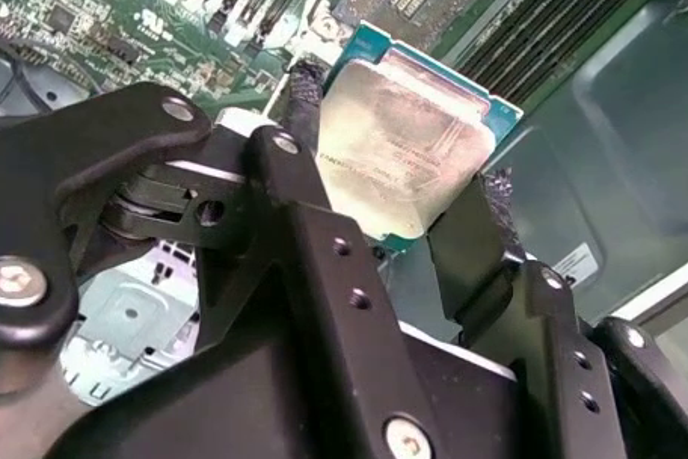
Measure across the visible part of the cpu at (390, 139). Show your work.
True size ≈ 4.2 cm
Edges: (323, 97), (464, 185)
Size in the image = √((464 - 323)² + (185 - 97)²) = 166 px
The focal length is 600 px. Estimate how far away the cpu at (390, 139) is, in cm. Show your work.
Depth = focal length · true size / size in the image = 600 · 4.2 / 166 = 15.2 cm
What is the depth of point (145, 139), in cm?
9.3
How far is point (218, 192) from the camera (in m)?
0.103
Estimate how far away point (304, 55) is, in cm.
30.0
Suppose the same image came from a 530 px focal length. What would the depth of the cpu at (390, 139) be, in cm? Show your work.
Depth = focal length · true size / size in the image = 530 · 4.2 / 166 = 13.4 cm
